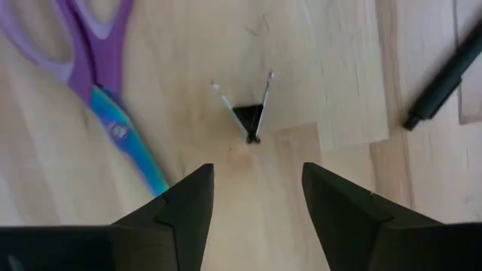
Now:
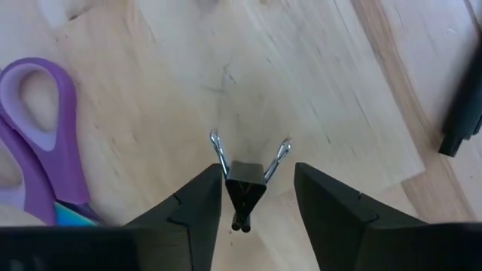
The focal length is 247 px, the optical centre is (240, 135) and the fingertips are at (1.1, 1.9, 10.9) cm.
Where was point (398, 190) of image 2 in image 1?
[365, 149]
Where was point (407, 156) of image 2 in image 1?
[379, 124]
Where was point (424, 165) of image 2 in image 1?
[389, 135]
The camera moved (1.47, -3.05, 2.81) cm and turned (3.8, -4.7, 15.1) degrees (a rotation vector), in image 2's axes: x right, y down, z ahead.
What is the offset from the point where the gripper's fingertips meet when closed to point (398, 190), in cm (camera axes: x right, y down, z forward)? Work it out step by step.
Match in image 1: (365, 149)
Lens distortion: small
Corrected for the turn = (365, 149) rotated by (-3.8, 4.7, -15.1) degrees = (393, 129)
Disparity in y = 129 - 190 = -61 px
Pixels from centre = 129 - 135 = -6 px
Depth = (focal length * move down - pixels from centre * move ahead) / disparity = (247 * (-3.05) - (-6) * 2.81) / (-61) = (-753.35 - (-16.86)) / (-61) = -736.49 / (-61) = 12.1 cm
Right of the camera: about 7.9 cm
Down from the camera: about 2.8 cm
Offset = (right, down, depth) - fingertips = (7.9, 2.8, 12.1) - (1.1, 1.9, 10.9) = (6.8, 0.9, 1.2) cm
Between the fingers? no
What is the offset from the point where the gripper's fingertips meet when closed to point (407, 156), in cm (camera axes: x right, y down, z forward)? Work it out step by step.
Match in image 1: (379, 124)
Lens distortion: small
Corrected for the turn = (379, 124) rotated by (-3.8, 4.7, -15.1) degrees = (400, 100)
Disparity in y = 100 - 156 = -56 px
Pixels from centre = 100 - 135 = -35 px
Depth = (focal length * move down - pixels from centre * move ahead) / disparity = (247 * (-3.05) - (-35) * 2.81) / (-56) = (-753.35 - (-98.35)) / (-56) = -655 / (-56) = 11.7 cm
Right of the camera: about 8.1 cm
Down from the camera: about 1.0 cm
Offset = (right, down, depth) - fingertips = (8.1, 1.0, 11.7) - (1.1, 1.9, 10.9) = (7.0, -0.9, 0.8) cm
Between the fingers? no
